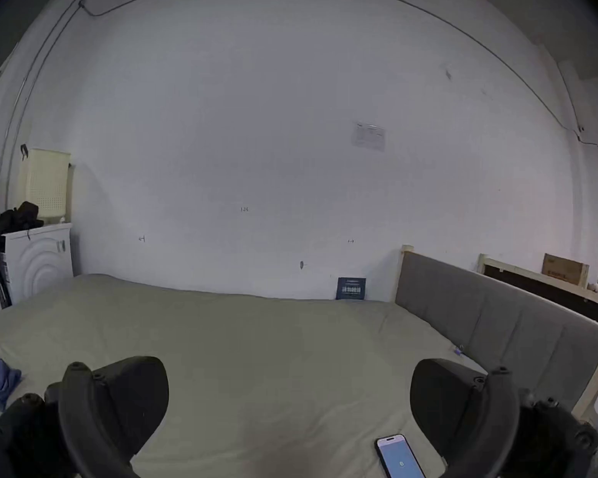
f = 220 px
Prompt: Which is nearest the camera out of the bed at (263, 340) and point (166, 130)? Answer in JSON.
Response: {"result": "bed at (263, 340)"}

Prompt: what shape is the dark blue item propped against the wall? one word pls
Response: Rectangular

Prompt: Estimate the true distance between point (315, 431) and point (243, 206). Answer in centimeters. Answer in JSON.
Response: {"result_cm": 105.0}

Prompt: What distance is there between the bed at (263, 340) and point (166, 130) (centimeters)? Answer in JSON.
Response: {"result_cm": 124.2}

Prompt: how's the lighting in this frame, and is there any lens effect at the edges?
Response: Dim, with wide-angle distortion

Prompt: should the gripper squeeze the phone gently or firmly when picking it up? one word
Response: Gently

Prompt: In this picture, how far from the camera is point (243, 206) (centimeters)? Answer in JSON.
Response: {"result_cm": 114.2}

